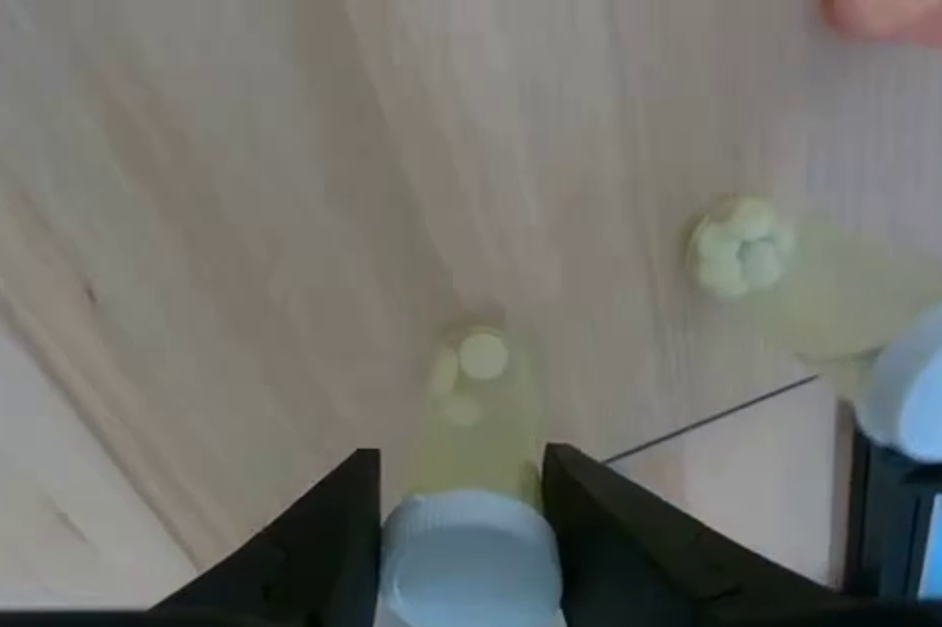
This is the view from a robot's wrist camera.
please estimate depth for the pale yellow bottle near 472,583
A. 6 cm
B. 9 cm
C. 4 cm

B

